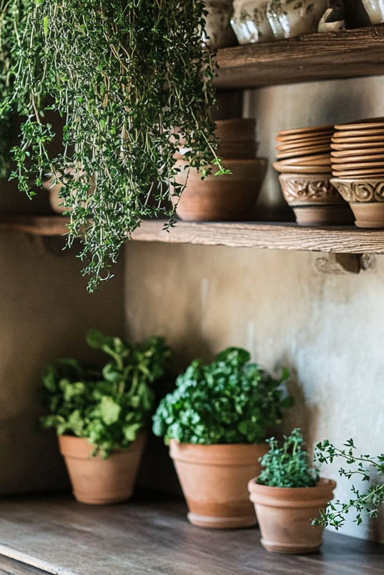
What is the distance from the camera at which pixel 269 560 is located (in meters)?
2.27

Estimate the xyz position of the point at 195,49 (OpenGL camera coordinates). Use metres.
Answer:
(0.01, 0.46, -2.05)

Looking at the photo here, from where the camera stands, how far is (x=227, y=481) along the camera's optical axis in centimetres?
252

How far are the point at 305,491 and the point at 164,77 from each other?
0.91 meters

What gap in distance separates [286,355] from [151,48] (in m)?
0.91

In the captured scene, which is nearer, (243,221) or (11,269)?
(243,221)

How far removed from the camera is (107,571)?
2.18 meters

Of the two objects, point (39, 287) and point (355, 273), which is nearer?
point (355, 273)

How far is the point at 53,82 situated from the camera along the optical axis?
2.09 m

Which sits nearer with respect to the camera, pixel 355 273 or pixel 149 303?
pixel 355 273

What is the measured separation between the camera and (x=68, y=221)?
269 centimetres

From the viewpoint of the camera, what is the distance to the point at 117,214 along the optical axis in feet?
6.90

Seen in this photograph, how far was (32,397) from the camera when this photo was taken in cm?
299

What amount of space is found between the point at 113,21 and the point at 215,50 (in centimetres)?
33

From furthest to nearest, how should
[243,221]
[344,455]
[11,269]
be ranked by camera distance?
[11,269]
[243,221]
[344,455]

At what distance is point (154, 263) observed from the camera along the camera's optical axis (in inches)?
119

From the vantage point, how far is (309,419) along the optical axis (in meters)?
2.55

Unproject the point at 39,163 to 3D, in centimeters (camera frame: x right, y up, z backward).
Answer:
(-29, 23, -203)

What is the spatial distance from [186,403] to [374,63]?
0.91 metres

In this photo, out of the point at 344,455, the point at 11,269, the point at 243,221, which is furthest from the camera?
the point at 11,269

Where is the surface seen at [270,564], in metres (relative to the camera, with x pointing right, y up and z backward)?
(0.16, -0.57, -2.24)

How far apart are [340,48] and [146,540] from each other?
1165 millimetres

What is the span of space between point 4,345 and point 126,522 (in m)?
0.62
